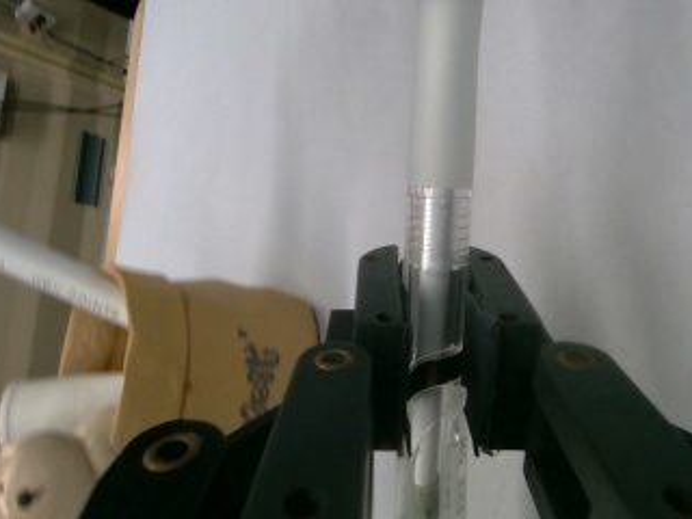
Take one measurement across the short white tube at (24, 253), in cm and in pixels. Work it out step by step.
True span ≈ 1.4 cm
Edges: (14, 277), (32, 237)
Span in the image = √((32 - 14)² + (277 - 237)²) = 44 px
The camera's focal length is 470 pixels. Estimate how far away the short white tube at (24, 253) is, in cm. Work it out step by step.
Depth = focal length × true span / span in the image = 470 × 1.4 / 44 = 15.0 cm
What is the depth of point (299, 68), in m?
0.238
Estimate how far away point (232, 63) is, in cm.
29.2
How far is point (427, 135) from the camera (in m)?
0.085
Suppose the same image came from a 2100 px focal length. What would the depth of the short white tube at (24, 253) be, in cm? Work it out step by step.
Depth = focal length × true span / span in the image = 2100 × 1.4 / 44 = 66.8 cm
